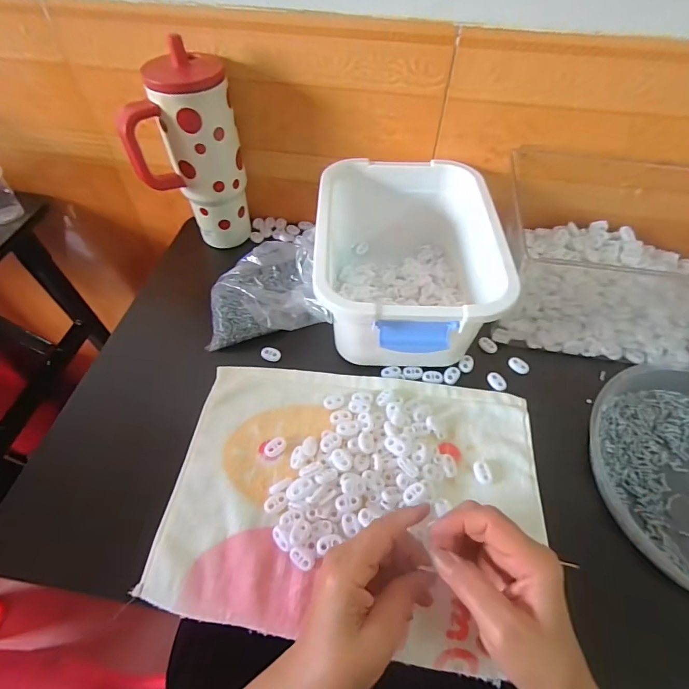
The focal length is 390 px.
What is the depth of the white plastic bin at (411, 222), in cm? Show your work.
Edges: (415, 162), (415, 366)
True size ~ 23.3 cm
Size in pixels = 366 - 162 = 204 px
Depth = focal length * true size / size in pixels = 390 * 23.3 / 204 = 44.5 cm
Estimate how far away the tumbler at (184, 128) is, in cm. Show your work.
Edges: (170, 33), (215, 248)
True size ~ 26.7 cm
Size in pixels = sqrt((215 - 170)**2 + (248 - 33)**2) = 220 px
Depth = focal length * true size / size in pixels = 390 * 26.7 / 220 = 47.3 cm
